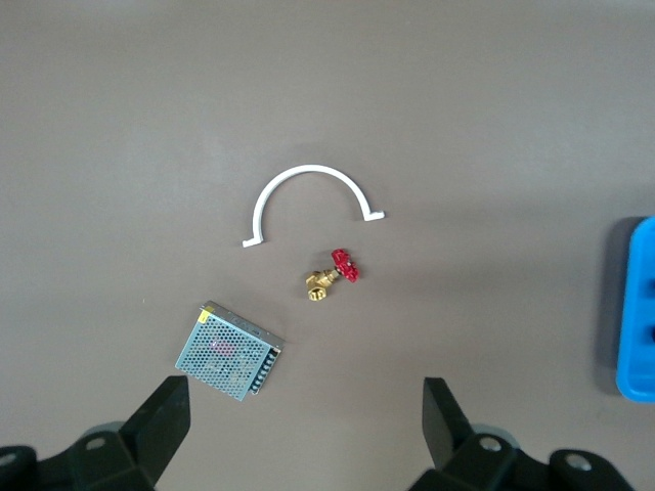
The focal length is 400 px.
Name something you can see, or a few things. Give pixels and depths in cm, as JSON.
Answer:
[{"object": "table", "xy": [305, 419], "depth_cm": 61.1}]

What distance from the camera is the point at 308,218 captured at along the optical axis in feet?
1.857

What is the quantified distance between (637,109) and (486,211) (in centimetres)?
23.6

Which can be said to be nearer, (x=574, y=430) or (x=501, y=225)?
(x=501, y=225)

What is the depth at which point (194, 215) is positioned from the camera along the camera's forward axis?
0.571m

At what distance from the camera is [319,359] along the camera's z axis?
0.596 m

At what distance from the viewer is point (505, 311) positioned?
57.4 centimetres

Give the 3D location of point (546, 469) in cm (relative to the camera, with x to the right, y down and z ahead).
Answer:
(5.5, 5.6, 10.1)

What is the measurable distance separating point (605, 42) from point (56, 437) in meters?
0.992

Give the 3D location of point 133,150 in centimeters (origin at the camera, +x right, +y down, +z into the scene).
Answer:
(-28.1, -14.1, 56.1)

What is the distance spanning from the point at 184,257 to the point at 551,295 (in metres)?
0.535

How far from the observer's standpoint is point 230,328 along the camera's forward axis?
1.830ft

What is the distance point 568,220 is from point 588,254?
5.8 cm

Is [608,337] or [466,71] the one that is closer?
[466,71]

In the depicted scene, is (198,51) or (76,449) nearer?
(76,449)

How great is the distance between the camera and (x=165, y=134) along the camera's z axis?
55.6 centimetres

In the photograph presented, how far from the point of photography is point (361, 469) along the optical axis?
0.620 m

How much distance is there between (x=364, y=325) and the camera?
1.921 feet
